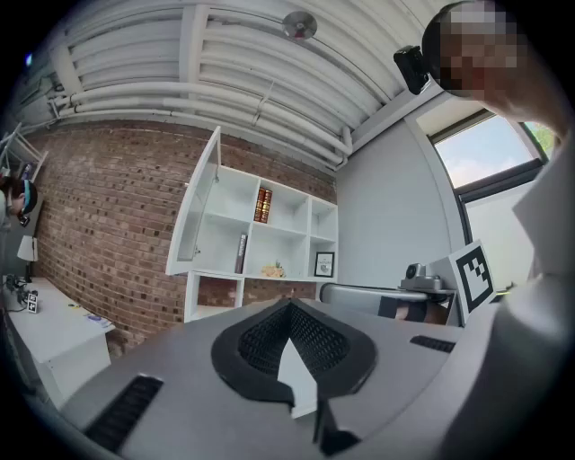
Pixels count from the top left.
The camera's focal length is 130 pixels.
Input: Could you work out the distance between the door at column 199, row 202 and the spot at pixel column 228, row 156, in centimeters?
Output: I get 83.2 centimetres.
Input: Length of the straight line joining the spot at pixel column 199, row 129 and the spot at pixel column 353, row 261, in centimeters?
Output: Roughly 208.1 centimetres in a straight line.
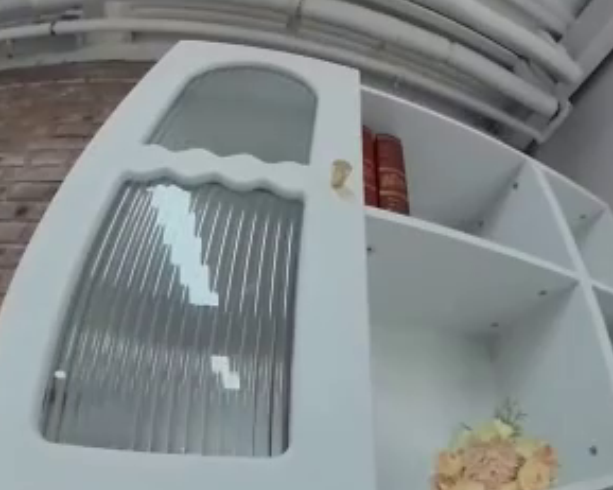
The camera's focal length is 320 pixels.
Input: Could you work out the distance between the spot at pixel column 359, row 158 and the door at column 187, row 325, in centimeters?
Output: I get 27.2 centimetres.
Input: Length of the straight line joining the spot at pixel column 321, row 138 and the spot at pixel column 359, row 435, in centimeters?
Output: Roughly 33.5 centimetres in a straight line.
